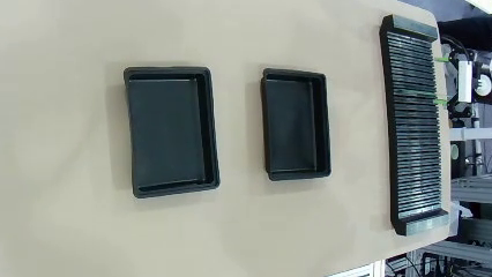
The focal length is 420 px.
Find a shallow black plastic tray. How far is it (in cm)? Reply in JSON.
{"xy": [170, 98], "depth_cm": 63.3}
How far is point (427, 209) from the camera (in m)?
0.861
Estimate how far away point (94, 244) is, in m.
0.605
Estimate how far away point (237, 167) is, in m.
0.686
